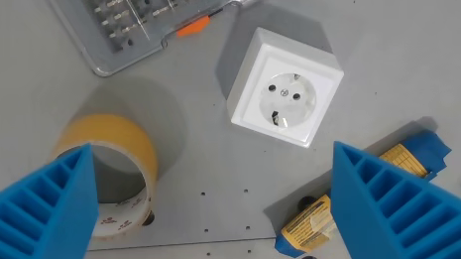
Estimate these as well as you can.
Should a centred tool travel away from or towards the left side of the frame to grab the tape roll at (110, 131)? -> Towards
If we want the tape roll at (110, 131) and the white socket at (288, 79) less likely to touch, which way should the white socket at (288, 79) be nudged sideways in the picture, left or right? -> Right
